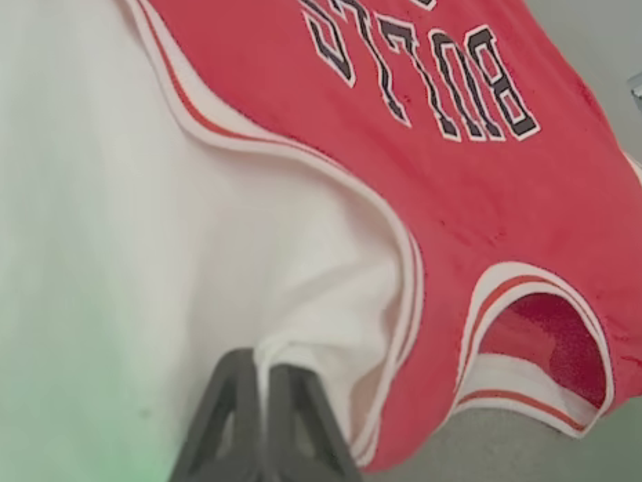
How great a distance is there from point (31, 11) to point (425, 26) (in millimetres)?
195

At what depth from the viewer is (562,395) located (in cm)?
29.8

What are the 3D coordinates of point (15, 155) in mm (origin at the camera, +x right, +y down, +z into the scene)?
(-63, -18, 135)

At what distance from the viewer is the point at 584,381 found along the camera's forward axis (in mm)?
302

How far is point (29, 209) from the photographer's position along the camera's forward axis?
0.131 metres

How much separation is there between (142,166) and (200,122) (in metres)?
0.027

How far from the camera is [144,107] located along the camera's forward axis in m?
0.154

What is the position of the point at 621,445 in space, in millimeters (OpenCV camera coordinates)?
(153, 105, 353)

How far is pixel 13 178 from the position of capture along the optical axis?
133mm

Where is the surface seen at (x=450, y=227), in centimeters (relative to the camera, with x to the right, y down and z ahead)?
(4.7, -0.5, 25.5)

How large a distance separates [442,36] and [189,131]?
0.186 m

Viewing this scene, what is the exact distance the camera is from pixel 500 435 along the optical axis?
10.72 inches

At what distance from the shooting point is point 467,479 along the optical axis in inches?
9.88

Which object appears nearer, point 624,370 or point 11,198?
point 11,198

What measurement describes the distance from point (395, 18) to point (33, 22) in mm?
174

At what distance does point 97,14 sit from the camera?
159 mm

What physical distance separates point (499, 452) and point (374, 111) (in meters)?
0.142

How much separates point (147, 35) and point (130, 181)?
5.0cm

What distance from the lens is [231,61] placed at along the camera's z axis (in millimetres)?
193
